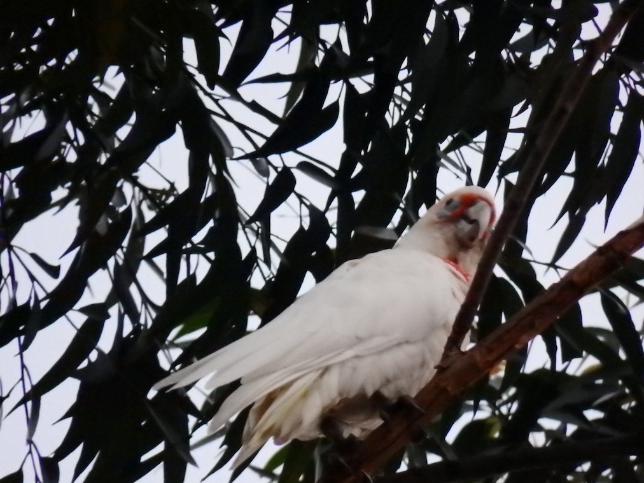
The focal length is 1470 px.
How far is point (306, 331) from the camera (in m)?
1.163
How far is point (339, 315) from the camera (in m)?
1.199
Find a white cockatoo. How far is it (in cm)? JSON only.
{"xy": [354, 333], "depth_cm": 118.8}
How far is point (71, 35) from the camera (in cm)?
114.0
